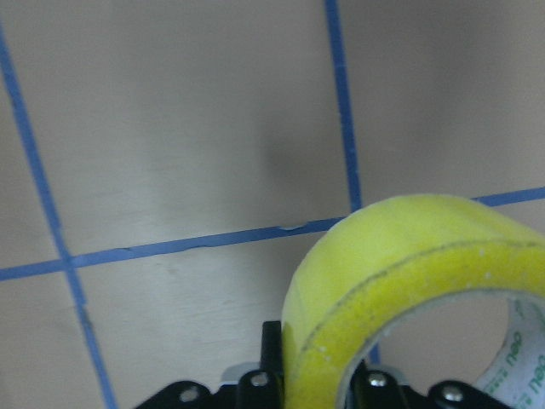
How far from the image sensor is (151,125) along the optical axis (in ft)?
0.986

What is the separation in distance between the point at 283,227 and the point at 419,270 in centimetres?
22.2

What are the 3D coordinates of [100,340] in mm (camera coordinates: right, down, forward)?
(-149, 115, 336)

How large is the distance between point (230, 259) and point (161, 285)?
6.2 centimetres

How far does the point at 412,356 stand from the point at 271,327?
0.265 m

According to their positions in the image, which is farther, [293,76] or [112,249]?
[112,249]

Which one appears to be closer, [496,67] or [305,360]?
[305,360]

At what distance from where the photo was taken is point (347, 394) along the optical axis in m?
0.109

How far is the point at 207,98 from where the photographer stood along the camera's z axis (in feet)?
0.980

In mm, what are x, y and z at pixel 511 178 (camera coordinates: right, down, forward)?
(197, -23, 329)

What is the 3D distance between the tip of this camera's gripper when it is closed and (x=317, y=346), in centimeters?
5.1

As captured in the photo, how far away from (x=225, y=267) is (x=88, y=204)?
11.9cm

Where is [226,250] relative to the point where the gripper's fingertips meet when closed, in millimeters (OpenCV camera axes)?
(-53, -21, 166)

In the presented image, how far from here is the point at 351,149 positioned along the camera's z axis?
315 millimetres

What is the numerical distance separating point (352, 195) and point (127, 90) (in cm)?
19.2

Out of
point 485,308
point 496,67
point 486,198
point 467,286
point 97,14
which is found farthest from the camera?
point 485,308

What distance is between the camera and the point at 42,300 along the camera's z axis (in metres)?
0.325

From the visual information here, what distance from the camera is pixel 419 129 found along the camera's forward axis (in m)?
0.315

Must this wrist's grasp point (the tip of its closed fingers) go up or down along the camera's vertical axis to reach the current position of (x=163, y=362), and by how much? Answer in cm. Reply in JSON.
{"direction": "down", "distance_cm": 7.9}

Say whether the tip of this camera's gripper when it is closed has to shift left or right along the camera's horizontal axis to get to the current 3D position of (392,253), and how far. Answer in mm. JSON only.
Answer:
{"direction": "right", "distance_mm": 21}

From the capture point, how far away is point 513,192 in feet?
1.089

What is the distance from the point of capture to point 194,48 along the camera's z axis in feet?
0.953

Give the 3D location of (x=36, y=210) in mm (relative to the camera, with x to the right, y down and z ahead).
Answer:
(-187, 3, 309)

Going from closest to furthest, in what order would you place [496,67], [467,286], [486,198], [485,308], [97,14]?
[467,286]
[97,14]
[496,67]
[486,198]
[485,308]

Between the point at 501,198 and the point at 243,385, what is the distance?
304mm

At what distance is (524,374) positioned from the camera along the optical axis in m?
0.156

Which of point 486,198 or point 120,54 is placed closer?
point 120,54
